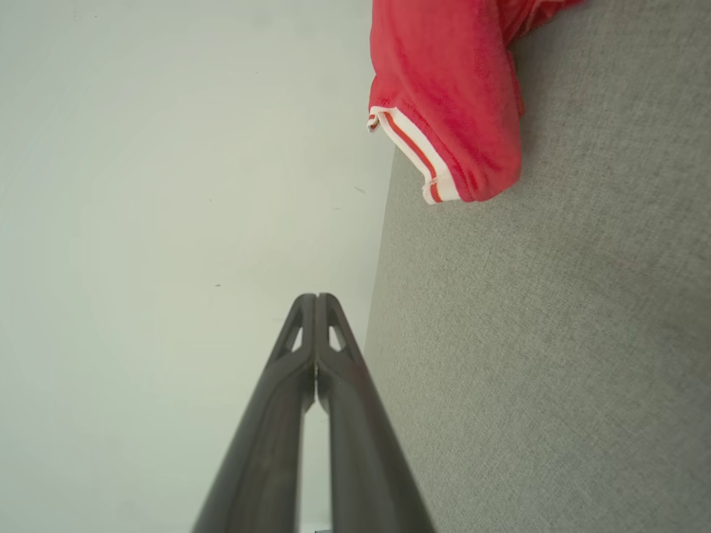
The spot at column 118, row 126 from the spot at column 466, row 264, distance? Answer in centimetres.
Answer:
50.7 centimetres
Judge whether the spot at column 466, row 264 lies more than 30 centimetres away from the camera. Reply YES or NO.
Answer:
NO
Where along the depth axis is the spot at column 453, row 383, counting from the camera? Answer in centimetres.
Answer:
24.6 centimetres
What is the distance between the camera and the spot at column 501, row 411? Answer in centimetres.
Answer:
19.9 centimetres
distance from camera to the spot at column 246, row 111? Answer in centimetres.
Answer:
49.9 centimetres
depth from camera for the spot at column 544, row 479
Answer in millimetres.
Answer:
171 millimetres
